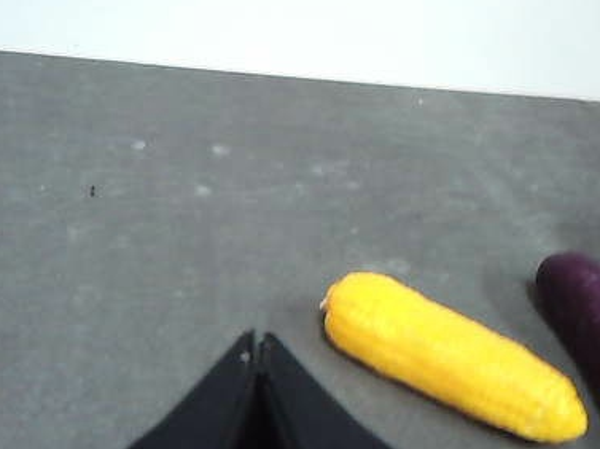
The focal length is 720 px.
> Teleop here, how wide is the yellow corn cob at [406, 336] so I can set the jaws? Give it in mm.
43
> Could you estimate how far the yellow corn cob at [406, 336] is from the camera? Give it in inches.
13.8
